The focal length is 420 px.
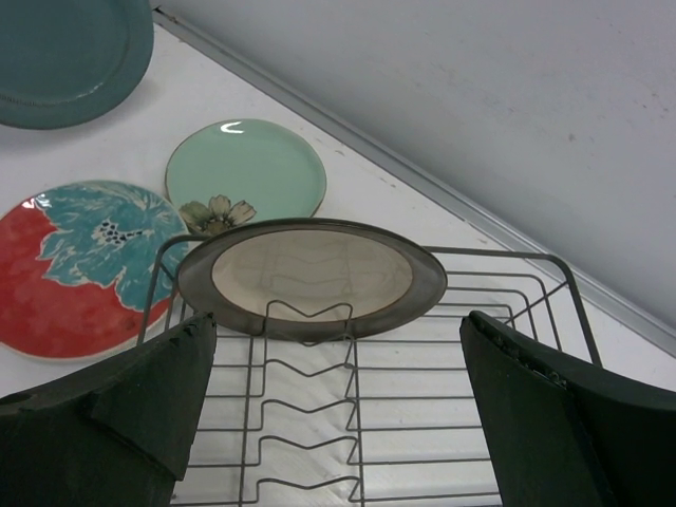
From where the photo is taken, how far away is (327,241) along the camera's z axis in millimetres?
301

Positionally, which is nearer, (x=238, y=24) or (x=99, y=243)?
(x=99, y=243)

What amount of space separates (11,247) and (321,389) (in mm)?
359

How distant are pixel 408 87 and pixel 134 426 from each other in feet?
1.846

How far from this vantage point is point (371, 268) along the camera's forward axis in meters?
0.349

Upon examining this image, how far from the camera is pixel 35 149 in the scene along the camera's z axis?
20.22 inches

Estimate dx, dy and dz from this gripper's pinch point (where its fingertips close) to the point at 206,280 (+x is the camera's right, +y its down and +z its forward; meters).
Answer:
(-0.107, -0.004, 0.183)

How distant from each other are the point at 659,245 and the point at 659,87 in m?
0.201

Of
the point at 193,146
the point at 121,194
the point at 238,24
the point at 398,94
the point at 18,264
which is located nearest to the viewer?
the point at 18,264

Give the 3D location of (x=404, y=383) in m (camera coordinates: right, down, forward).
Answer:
(0.065, 0.136, 0.445)

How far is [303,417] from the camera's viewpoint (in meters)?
0.411

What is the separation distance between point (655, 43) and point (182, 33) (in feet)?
2.166

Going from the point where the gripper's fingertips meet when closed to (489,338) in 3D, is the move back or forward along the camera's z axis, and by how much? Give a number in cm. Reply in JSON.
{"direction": "back", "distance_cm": 2.8}

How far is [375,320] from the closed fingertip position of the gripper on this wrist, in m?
0.279

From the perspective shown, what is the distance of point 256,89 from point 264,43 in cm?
9.2

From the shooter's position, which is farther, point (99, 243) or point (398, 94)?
point (398, 94)

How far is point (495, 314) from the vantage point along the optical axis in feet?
1.654

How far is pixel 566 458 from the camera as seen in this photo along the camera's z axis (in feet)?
0.262

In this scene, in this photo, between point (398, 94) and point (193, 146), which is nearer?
point (193, 146)

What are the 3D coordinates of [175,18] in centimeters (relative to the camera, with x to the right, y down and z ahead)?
(-28.9, -41.1, 70.9)

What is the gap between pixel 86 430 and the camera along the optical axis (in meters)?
0.074

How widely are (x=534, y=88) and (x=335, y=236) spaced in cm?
34.0

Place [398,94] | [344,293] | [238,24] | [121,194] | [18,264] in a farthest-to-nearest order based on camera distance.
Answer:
[238,24]
[398,94]
[121,194]
[18,264]
[344,293]

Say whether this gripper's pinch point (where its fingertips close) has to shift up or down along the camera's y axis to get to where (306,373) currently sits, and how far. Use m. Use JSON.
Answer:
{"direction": "down", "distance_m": 0.098}

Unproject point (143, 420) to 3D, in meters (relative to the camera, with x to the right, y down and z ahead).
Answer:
(-0.046, 0.038, 0.095)

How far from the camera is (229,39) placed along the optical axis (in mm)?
693

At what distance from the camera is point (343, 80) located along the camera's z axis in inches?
24.44
